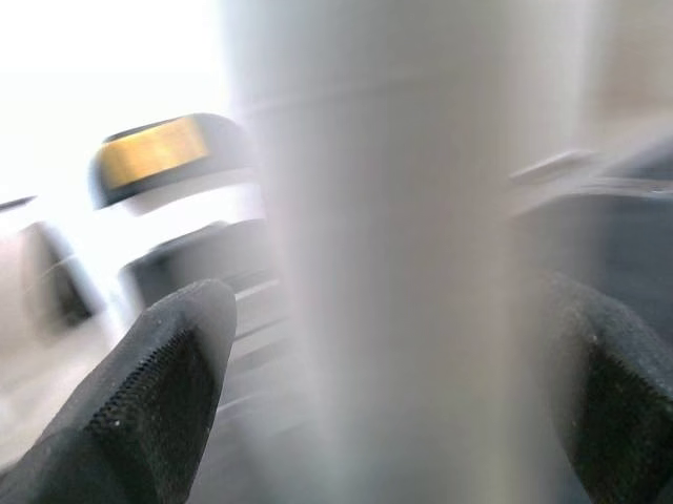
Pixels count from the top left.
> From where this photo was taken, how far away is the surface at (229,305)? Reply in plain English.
Depth: 9.1cm.
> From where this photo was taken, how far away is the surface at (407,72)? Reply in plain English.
Depth: 6.4cm.
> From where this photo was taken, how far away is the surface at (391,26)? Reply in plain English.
Depth: 6.1cm.
